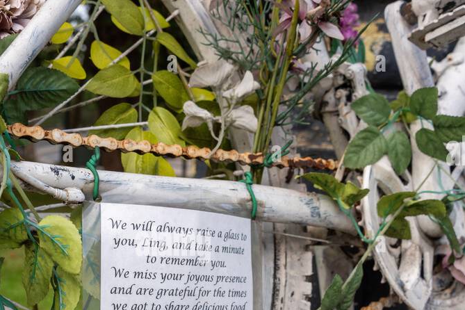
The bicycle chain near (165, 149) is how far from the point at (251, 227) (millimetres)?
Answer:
103 millimeters
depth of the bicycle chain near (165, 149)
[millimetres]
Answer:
722 millimeters
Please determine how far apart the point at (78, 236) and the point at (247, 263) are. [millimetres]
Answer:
173 millimeters
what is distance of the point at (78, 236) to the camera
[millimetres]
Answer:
644 millimeters
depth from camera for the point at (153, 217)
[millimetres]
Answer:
689 millimeters
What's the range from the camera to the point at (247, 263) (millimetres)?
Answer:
751 millimeters
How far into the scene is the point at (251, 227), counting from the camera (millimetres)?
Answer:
756 millimeters
